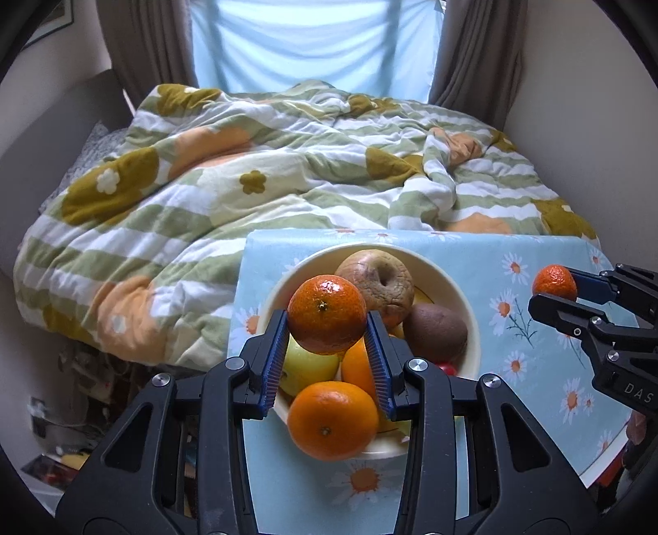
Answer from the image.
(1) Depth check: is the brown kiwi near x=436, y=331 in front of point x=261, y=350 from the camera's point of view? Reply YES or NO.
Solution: NO
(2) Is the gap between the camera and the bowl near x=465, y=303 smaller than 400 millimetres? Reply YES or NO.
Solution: YES
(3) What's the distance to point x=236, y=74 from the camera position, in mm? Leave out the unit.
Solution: 1073
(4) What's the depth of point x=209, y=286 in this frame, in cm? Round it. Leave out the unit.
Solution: 42
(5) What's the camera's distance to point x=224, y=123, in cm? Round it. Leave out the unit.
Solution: 62
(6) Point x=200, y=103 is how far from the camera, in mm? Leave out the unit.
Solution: 657
